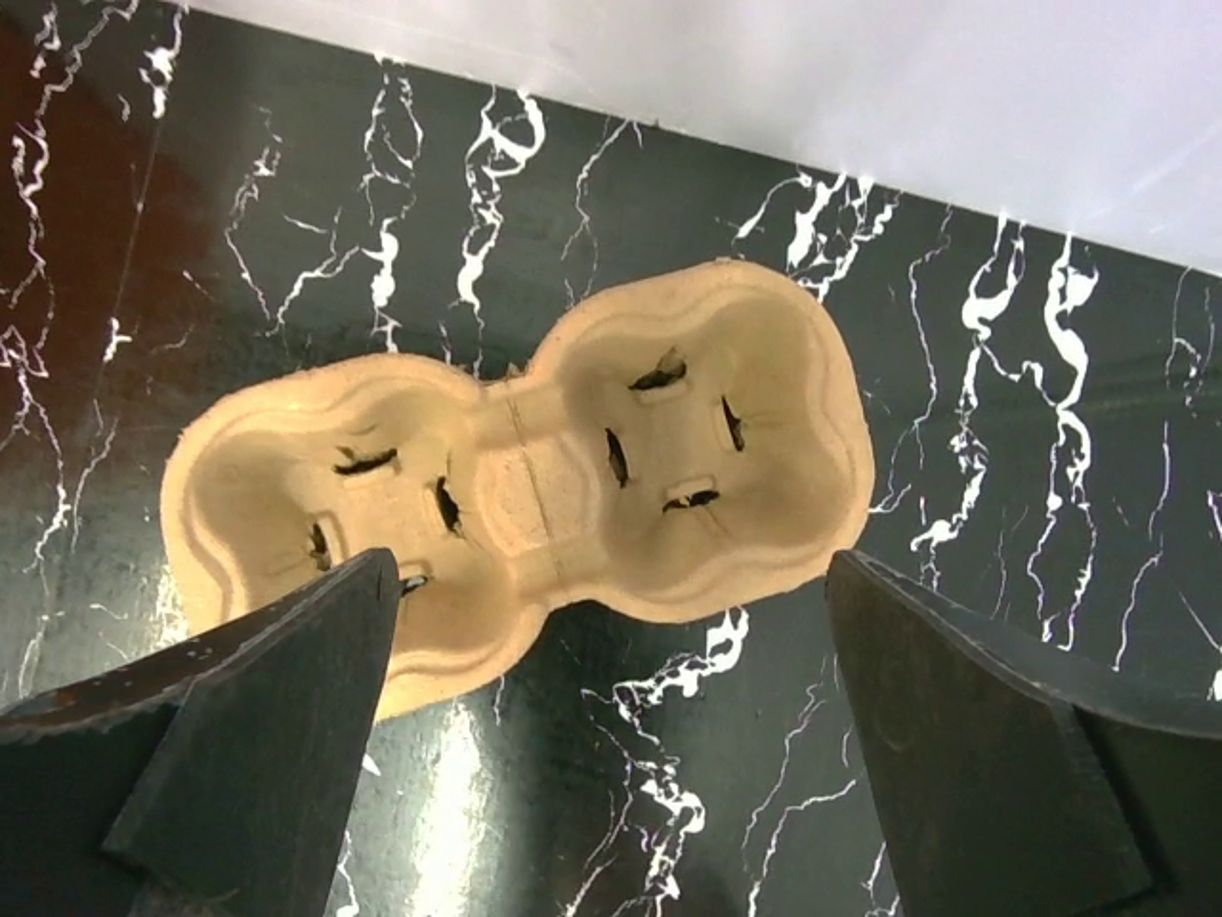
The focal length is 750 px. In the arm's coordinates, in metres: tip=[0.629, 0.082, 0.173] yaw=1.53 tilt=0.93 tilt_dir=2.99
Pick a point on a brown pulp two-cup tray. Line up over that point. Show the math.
Brown pulp two-cup tray: at (673, 469)
Where the gripper would land: (574, 545)
Error right in the image ≈ 0.039 m
Error up in the image ≈ 0.026 m
Image right, in the arm's axes = (cos(yaw), sin(yaw)) = (cos(1.53), sin(1.53)) = (0.041, 0.999)
Image up, in the arm's axes = (-sin(yaw), cos(yaw)) = (-0.999, 0.041)
Move = error right * image right + error up * image up = 0.039 * (0.041, 0.999) + 0.026 * (-0.999, 0.041) = (-0.024, 0.040) m
Goal = tip + move = (0.629, 0.082) + (-0.024, 0.040) = (0.605, 0.122) m
Distance to move = sqrt((-0.024)^2 + 0.040^2) = 0.047 m
Already lined up (within 0.02 m)? 0.047 >= 0.02, so no
